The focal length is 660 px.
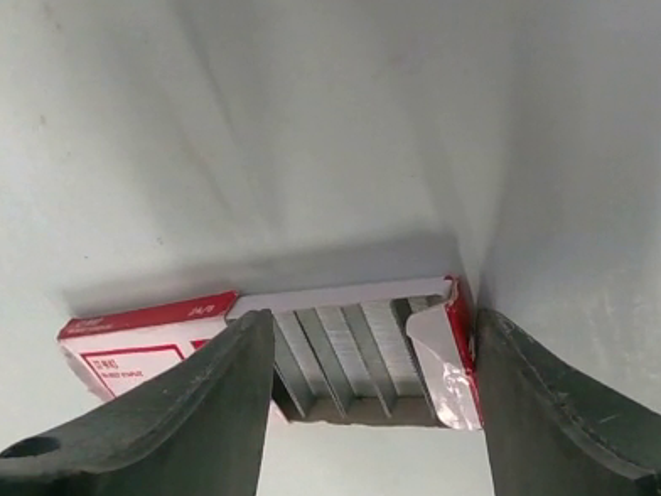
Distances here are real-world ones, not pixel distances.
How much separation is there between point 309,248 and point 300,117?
34mm

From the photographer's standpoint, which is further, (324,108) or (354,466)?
(354,466)

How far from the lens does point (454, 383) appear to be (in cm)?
15.3

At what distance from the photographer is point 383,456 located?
19.6 cm

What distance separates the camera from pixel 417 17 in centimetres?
11.9

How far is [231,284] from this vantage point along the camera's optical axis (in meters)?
0.180

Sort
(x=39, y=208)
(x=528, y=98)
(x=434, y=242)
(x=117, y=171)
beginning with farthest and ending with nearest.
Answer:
(x=39, y=208)
(x=117, y=171)
(x=434, y=242)
(x=528, y=98)

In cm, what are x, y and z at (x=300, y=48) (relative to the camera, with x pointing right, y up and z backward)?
(-0.6, 4.0, -13.2)

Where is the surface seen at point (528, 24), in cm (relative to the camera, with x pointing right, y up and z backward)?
(3.4, 3.9, -11.1)

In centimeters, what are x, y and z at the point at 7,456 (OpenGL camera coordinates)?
(-3.6, -2.3, -7.5)

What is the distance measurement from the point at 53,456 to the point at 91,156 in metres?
0.117

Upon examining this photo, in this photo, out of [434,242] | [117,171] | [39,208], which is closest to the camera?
[434,242]

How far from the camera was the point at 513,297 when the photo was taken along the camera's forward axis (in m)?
0.144

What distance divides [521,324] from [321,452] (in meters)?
0.090

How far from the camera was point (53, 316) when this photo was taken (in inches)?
8.89

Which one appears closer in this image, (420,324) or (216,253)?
(420,324)

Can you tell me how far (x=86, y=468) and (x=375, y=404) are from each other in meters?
0.115

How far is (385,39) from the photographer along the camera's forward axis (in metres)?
0.124

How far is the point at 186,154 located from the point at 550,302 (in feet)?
0.300

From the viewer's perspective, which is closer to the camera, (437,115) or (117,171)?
(437,115)

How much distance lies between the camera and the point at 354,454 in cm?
20.2

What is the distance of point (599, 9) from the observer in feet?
0.345

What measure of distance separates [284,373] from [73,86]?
0.089 m
